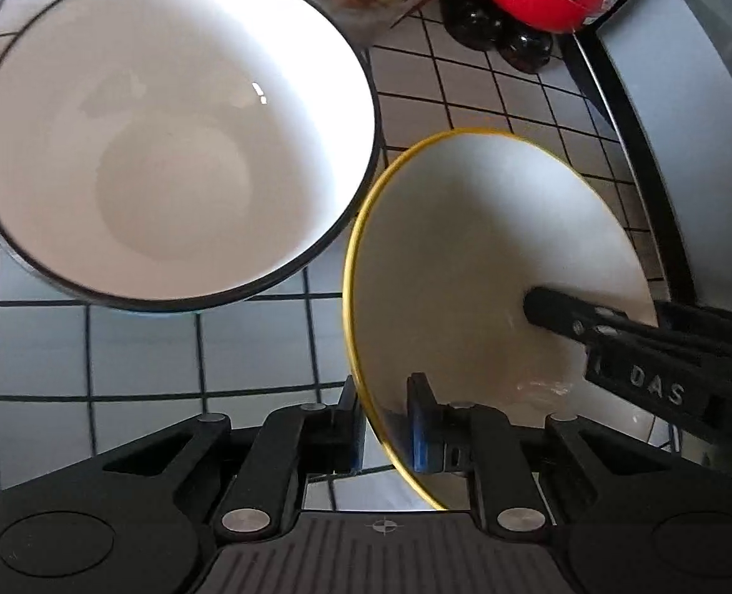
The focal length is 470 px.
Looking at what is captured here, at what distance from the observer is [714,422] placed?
112 millimetres

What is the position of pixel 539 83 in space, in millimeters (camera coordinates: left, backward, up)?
(-130, -308, 159)

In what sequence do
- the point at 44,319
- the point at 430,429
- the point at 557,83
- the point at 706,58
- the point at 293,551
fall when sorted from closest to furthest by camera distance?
the point at 293,551
the point at 430,429
the point at 44,319
the point at 706,58
the point at 557,83

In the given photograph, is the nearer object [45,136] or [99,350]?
[45,136]

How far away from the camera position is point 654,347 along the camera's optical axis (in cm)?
14.2

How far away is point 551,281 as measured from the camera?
19.9 centimetres

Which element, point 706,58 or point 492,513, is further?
point 706,58

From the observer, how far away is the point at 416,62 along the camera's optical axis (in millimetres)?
267

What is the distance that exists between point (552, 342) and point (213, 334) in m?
0.147

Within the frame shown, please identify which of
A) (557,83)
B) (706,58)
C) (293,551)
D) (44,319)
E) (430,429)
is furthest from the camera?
(557,83)

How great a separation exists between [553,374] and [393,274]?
9.2 cm

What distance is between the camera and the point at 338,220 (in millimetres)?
138

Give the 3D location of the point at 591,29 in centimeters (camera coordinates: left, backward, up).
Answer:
(-18.1, -29.9, 21.4)

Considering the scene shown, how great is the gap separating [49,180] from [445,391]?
0.541 ft

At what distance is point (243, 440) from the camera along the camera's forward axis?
0.092 metres

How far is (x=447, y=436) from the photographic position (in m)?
0.103

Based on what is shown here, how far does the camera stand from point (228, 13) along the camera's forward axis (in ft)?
0.513

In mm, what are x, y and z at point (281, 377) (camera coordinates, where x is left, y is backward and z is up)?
(35, -192, -34)

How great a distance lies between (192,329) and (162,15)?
0.423ft

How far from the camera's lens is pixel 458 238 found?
0.181 meters

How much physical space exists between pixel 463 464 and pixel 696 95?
0.293m

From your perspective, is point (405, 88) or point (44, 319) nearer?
point (44, 319)

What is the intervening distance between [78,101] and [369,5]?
15.5 cm
